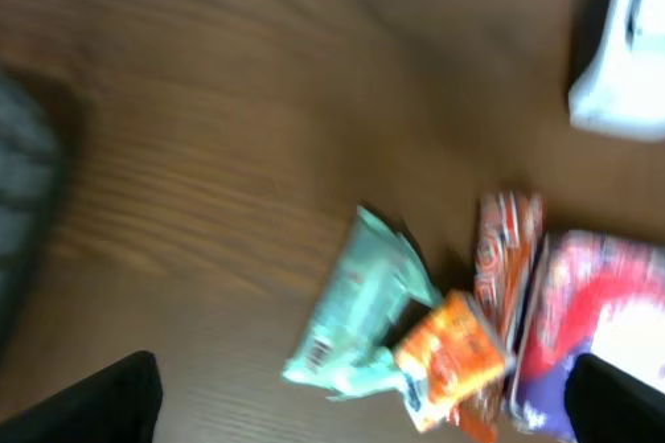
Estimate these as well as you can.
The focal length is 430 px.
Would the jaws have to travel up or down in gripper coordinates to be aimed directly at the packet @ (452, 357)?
Down.
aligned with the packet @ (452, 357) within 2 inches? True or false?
False.
